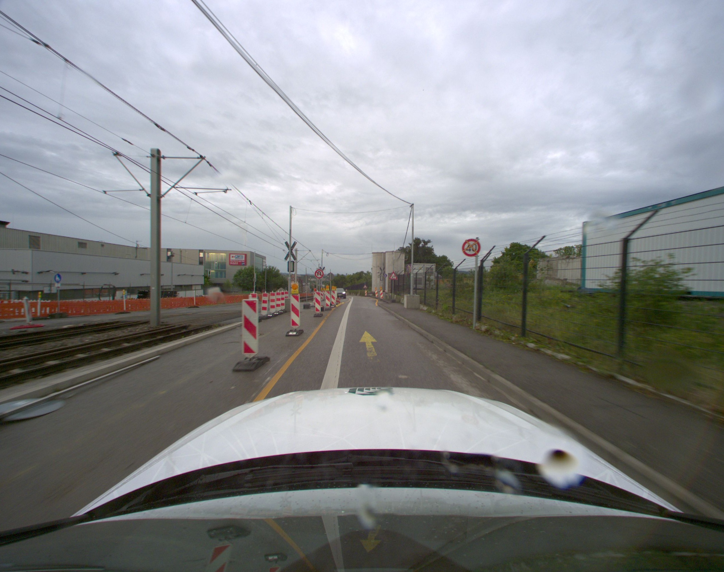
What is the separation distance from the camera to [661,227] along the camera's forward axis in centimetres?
829

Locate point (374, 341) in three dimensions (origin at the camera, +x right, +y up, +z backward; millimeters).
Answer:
(219, -1551, -7410)

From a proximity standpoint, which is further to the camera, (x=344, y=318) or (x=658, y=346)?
(x=344, y=318)

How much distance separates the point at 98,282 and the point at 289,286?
37975mm

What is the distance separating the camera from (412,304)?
17.3 m

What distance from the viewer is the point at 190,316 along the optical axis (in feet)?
46.3

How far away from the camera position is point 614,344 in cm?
502

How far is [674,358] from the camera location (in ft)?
12.3

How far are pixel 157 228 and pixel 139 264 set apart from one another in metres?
43.9

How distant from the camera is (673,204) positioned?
7945 mm

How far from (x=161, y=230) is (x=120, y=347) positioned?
264 inches

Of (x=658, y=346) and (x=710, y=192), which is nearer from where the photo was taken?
(x=658, y=346)

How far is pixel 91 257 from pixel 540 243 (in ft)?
167

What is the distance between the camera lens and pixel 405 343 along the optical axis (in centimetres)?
727

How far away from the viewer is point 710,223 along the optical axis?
23.4ft

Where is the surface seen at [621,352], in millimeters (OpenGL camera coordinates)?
(4126, -1084, -4397)

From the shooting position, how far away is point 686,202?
7.64 metres

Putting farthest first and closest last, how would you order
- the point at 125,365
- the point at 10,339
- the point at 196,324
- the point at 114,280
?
the point at 114,280
the point at 196,324
the point at 10,339
the point at 125,365

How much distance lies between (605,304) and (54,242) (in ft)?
226

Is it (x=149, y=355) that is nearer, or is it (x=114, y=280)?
(x=149, y=355)

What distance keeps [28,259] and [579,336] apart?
159 feet

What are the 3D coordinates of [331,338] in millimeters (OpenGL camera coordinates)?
(-1037, -1584, -8000)

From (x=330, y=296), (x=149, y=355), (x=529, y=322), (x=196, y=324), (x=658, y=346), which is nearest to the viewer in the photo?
(x=658, y=346)
